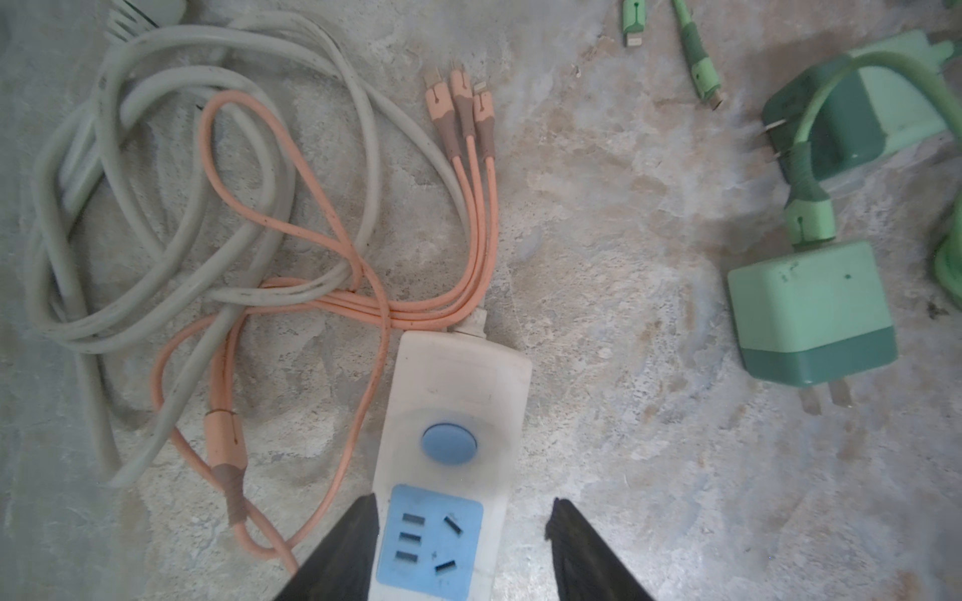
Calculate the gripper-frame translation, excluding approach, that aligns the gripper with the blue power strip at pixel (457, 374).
Correction is 2 mm to the left and 15 mm up.
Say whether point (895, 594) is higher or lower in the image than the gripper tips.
Point (895, 594) is lower in the image.
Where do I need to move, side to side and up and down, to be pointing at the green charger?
131 mm to the right and 34 mm up to line up with the green charger.
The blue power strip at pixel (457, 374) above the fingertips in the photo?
Yes.
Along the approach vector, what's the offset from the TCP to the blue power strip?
Roughly 40 mm ahead of the tips.
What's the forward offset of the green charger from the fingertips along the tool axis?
Around 50 mm forward.
